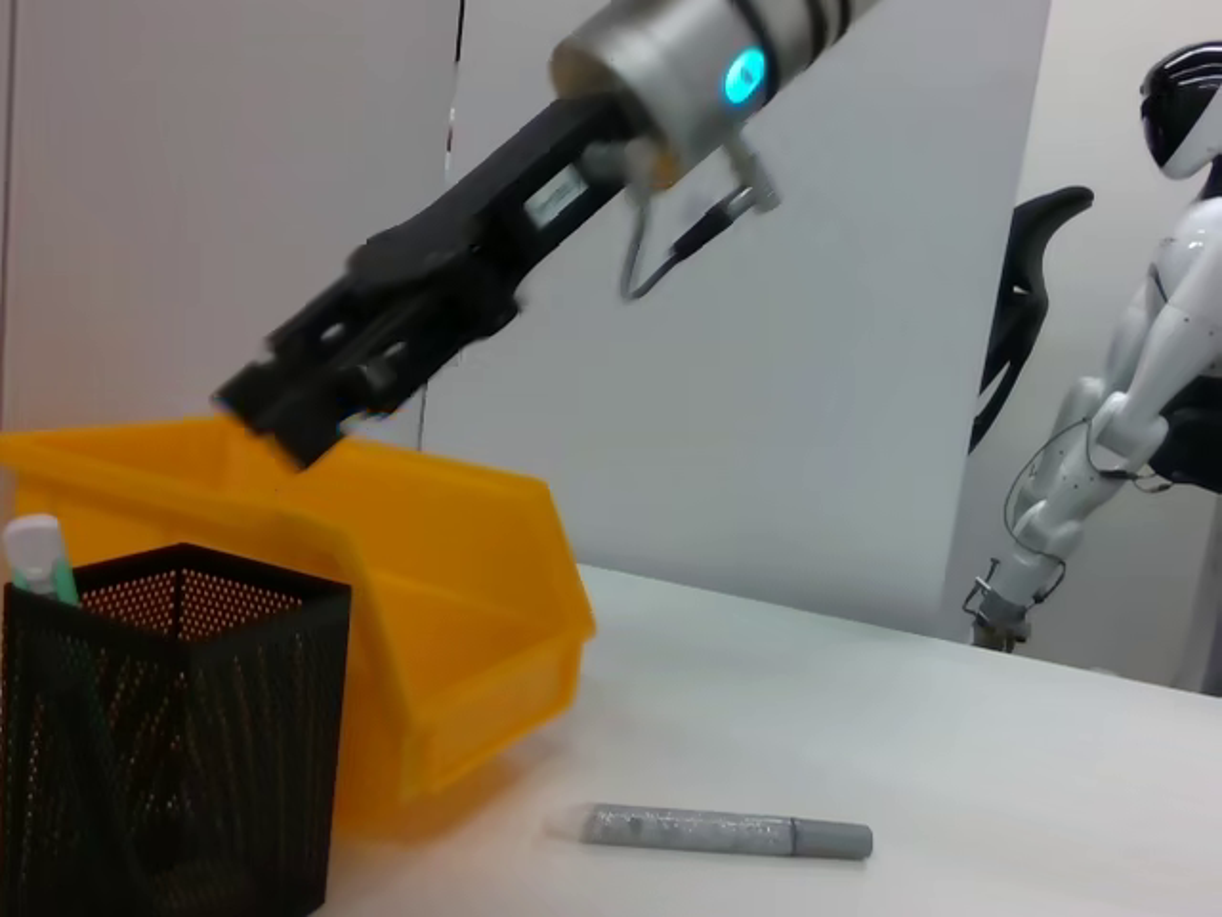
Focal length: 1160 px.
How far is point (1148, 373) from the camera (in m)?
1.763
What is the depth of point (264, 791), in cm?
34.8
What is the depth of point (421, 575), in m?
0.545
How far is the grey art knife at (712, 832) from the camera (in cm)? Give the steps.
Physical size ≈ 12.6 cm
Endpoints: (550, 821), (870, 843)
Apparent size = √((870 - 550)² + (843 - 821)²) = 321 px
Distance from the camera = focal length · physical size / apparent size = 1160 · 12.6 / 321 = 45.5 cm
